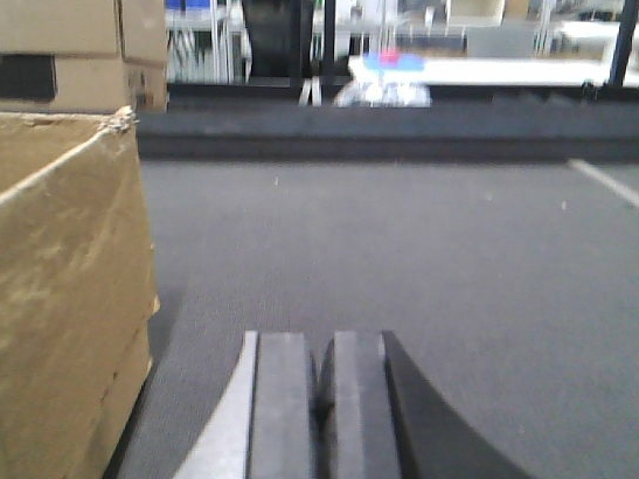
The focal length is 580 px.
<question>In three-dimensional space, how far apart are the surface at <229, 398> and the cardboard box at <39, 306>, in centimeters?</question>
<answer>roughly 17.8cm</answer>
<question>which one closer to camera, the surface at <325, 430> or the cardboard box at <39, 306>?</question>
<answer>the surface at <325, 430></answer>
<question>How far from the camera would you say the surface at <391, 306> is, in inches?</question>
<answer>roughly 21.4in</answer>
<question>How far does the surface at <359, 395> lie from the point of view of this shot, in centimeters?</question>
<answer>roughly 9.5cm</answer>
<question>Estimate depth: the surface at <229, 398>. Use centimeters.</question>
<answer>roughly 9.5cm</answer>
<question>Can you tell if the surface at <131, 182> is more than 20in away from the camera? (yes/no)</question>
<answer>no</answer>
